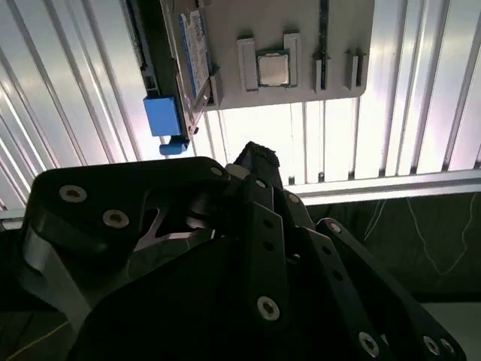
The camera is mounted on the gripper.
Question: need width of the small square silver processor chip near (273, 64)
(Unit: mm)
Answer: 31 mm.

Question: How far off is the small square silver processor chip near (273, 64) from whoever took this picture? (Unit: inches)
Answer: 12.3 in.

